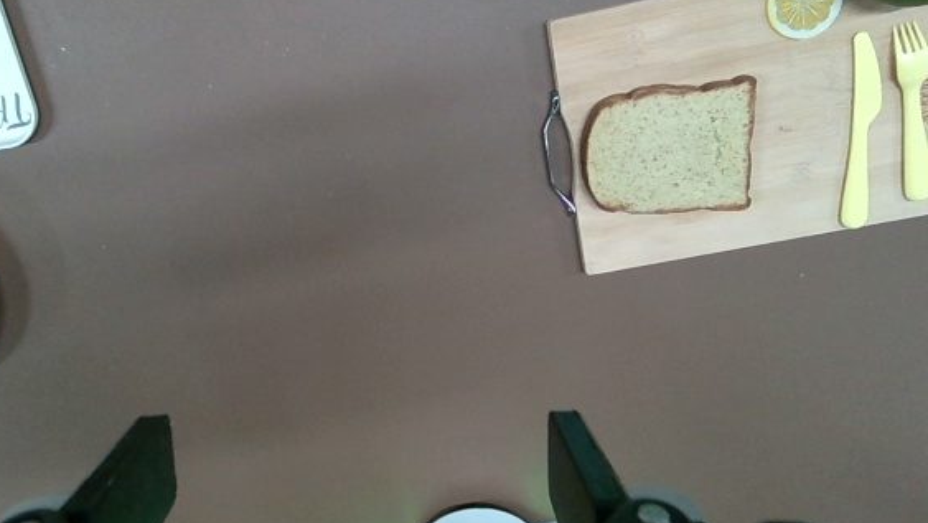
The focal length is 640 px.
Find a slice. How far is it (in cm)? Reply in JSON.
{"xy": [666, 147], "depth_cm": 54.7}
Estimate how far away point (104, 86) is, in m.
0.57
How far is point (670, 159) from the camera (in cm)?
54.9
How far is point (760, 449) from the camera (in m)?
0.65
